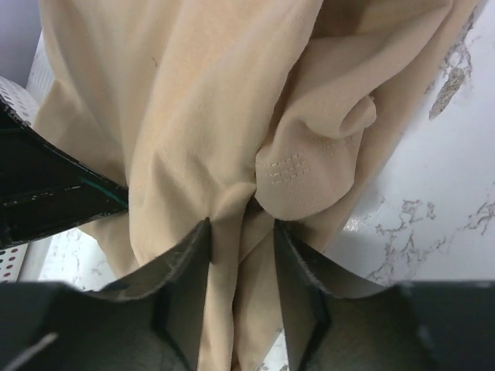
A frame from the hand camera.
the tan cloth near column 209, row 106 z distance from camera	119 millimetres
the tan cloth left-right relation to gripper	left
